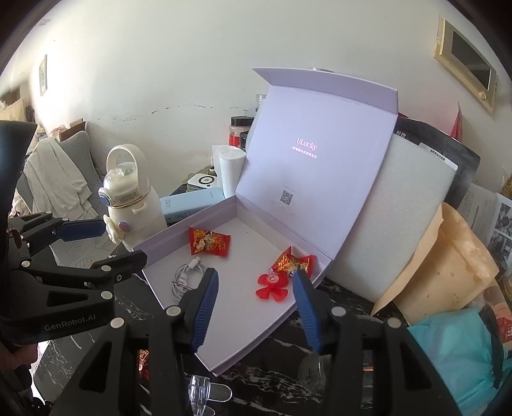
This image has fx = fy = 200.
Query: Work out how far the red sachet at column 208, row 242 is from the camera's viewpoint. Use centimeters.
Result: about 32.5 centimeters
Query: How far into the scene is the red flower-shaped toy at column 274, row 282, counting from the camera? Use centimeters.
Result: about 27.0 centimeters
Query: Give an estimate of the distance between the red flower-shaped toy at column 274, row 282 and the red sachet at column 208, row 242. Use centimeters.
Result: about 13.0 centimeters
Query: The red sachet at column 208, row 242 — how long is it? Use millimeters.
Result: about 69 millimeters
